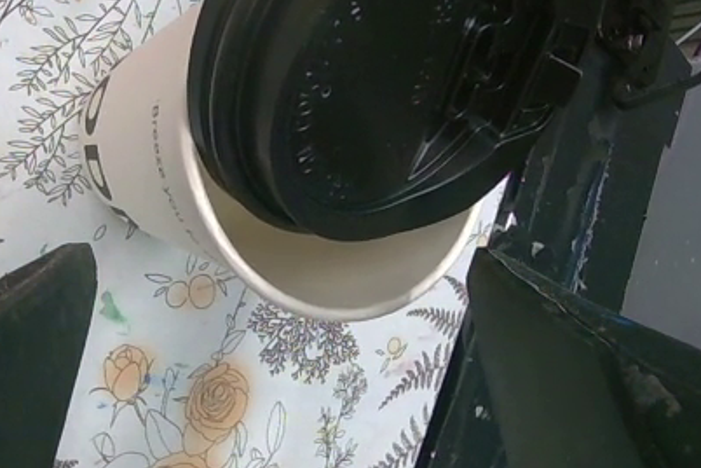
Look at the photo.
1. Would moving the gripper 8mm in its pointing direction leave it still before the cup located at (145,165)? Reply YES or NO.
YES
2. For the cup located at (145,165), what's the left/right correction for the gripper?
Approximately 3.1cm left.
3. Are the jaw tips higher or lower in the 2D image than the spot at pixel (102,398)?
In the 2D image, the jaw tips appear higher than the spot at pixel (102,398).
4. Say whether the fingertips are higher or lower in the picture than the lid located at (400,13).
The fingertips are lower in the picture.
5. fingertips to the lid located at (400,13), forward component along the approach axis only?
1.2cm along the approach axis.
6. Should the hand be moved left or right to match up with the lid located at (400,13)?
That's right.
